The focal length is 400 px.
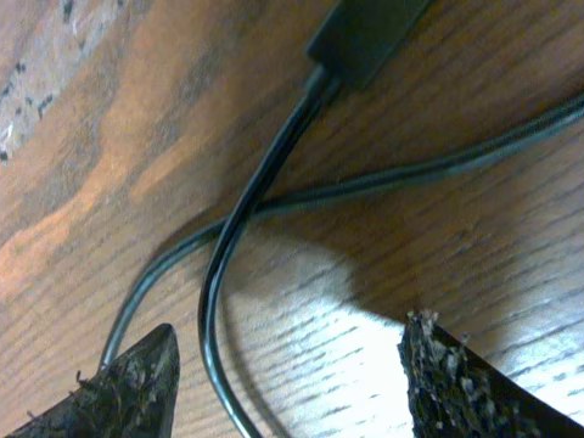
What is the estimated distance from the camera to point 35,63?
11.0 centimetres

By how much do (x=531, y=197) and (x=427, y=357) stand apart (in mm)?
39

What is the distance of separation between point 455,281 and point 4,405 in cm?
18.9

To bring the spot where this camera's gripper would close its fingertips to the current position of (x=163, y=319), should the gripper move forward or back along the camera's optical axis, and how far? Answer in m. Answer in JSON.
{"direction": "forward", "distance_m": 0.027}

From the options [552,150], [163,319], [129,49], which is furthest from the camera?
[163,319]

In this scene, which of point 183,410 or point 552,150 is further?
point 183,410

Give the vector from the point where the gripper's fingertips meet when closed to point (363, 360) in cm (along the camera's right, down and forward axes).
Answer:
(2.1, 0.3, 0.9)

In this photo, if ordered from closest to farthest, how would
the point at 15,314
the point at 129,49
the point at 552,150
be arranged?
the point at 552,150
the point at 129,49
the point at 15,314

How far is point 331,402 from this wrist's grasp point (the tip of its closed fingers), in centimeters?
2.6

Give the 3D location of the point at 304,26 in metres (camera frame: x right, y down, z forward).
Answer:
(0.003, -0.042, 0.085)

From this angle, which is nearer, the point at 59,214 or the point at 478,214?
the point at 478,214

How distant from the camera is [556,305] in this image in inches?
3.34

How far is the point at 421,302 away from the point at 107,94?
0.098 meters

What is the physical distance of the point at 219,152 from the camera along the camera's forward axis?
3.94 inches

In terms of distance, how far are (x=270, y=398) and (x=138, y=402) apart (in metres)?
0.053

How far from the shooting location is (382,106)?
0.085m

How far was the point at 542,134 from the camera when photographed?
0.250ft

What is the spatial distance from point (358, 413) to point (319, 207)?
0.059 metres

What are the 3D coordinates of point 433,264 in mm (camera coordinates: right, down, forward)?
(32, 10, 91)

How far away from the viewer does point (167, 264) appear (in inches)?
4.53

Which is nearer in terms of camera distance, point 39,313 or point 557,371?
point 557,371

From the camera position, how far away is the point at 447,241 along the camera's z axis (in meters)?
0.088

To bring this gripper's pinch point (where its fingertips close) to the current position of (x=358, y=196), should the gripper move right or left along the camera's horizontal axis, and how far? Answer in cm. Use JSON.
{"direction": "right", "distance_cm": 1.7}

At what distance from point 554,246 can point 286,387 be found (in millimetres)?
77

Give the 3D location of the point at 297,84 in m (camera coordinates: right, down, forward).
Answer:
(0.001, -0.030, 0.089)

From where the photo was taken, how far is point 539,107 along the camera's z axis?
0.076m

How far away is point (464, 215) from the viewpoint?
0.086 meters
